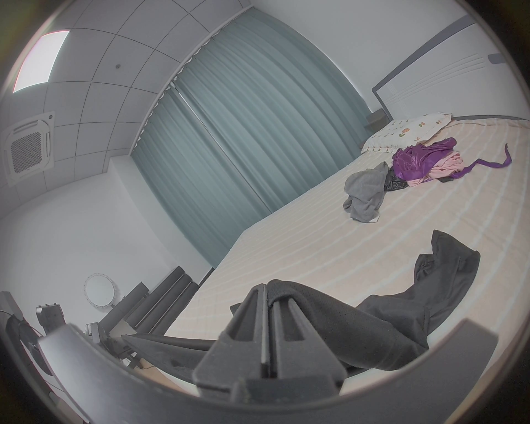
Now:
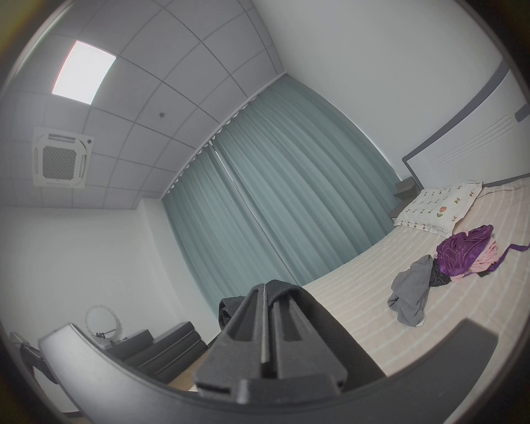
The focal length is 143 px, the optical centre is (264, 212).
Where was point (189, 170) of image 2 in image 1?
[153, 117]
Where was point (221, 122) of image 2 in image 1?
[181, 62]
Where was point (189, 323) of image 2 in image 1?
[179, 267]
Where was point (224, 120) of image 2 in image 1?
[185, 58]
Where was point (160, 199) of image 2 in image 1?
[129, 155]
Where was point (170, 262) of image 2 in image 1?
[151, 214]
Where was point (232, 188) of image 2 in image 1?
[198, 127]
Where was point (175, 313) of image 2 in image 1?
[165, 261]
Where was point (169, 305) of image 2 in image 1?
[158, 255]
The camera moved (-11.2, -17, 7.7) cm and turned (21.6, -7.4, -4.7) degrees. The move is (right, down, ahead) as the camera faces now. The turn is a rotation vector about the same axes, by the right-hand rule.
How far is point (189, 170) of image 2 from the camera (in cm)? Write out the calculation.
In image 1: (153, 117)
Lens distortion: too large to triangulate
Estimated depth ≈ 234.5 cm
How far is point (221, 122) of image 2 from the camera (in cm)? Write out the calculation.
In image 1: (181, 62)
Lens distortion: too large to triangulate
Estimated depth ≈ 202.7 cm
